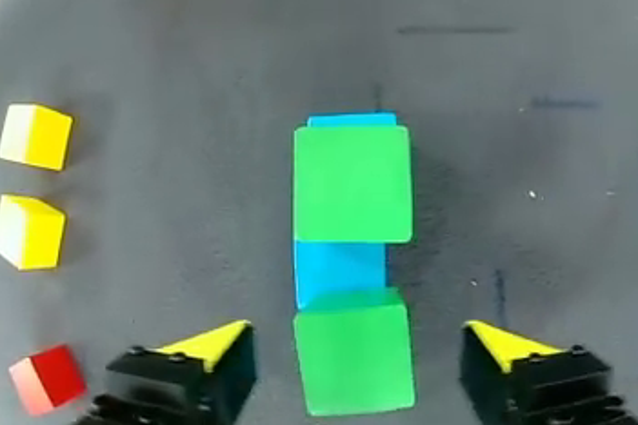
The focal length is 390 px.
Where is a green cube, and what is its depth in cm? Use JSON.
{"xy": [353, 168], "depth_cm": 9.8}
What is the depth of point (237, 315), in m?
0.152
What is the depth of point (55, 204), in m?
0.160
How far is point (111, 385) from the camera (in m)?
0.063
